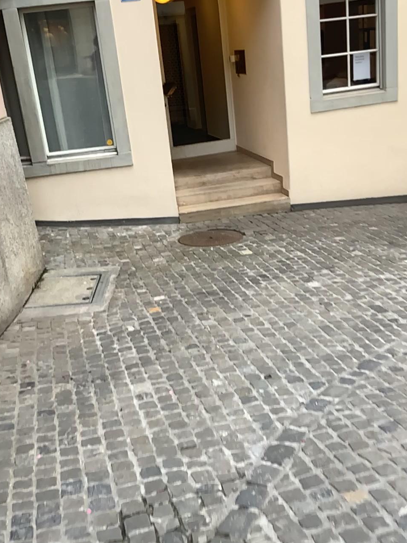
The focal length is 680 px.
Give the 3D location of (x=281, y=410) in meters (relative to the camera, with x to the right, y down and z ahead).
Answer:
(0.39, 0.69, 3.36)

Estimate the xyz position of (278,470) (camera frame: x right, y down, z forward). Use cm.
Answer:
(32, 84, 282)

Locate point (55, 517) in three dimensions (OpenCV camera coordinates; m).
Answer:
(-0.58, 0.96, 2.62)

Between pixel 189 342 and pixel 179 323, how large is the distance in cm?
34

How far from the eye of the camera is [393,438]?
3.00 meters

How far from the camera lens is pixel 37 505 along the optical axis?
2.71m

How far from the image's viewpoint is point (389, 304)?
4.82 metres

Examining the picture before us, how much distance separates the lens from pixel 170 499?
106 inches

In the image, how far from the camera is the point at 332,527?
7.88 ft

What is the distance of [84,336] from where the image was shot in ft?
14.9

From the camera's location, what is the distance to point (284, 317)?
15.2ft

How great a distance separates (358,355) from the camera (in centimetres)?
396

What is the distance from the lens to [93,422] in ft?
11.0
